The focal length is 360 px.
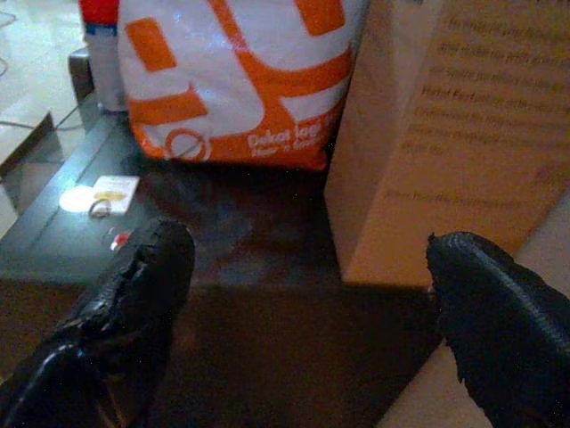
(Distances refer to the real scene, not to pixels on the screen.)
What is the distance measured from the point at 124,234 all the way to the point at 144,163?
0.145m

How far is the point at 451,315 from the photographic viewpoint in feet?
0.290

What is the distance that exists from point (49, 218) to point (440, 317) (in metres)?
0.454

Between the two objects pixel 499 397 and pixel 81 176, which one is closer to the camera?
pixel 499 397

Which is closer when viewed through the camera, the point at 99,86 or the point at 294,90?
the point at 294,90

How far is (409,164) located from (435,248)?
0.215 m

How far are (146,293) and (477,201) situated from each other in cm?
32.0

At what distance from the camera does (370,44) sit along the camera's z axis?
1.223 ft

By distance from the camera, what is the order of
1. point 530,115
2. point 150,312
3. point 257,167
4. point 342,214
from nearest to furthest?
point 150,312
point 530,115
point 342,214
point 257,167

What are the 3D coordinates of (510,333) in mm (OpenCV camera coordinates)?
(45, 23, 69)

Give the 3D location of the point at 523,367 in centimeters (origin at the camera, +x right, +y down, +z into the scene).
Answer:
(4.5, 2.8, 6.6)

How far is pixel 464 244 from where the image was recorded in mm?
87

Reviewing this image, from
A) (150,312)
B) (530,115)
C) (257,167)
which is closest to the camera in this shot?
(150,312)

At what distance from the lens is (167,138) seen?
50.0 cm

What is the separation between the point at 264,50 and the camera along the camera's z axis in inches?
16.70

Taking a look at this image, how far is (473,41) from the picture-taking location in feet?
0.776

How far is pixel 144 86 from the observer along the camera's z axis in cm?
46.8

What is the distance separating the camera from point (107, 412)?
0.201 feet

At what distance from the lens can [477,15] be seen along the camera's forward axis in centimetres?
22.7

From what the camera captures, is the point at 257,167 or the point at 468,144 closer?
the point at 468,144

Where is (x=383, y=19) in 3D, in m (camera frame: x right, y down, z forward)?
(0.098, -0.186, 0.342)

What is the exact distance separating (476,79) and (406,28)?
0.075m

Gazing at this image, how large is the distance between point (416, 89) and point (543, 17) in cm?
8.4
